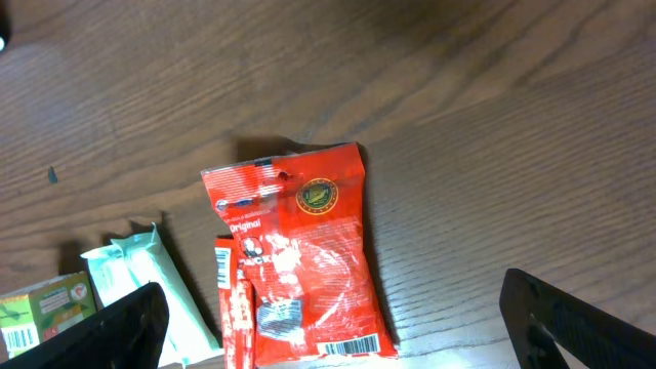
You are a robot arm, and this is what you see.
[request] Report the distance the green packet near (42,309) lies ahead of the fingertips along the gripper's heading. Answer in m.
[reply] About 0.131 meters along the axis.
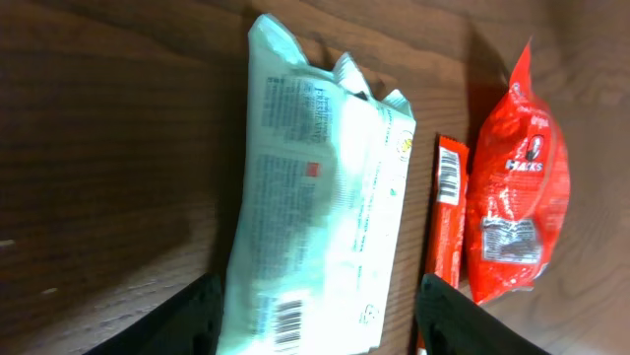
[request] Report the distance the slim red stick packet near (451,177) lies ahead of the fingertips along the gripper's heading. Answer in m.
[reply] About 0.101 meters along the axis.
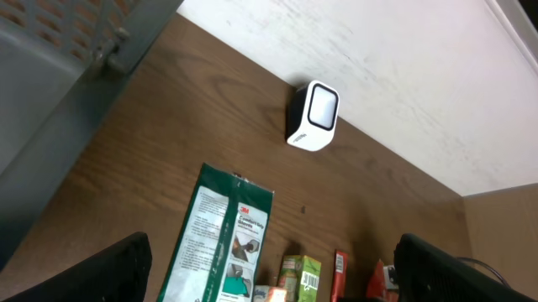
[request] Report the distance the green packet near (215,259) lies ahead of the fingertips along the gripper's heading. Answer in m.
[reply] About 0.210 meters along the axis.
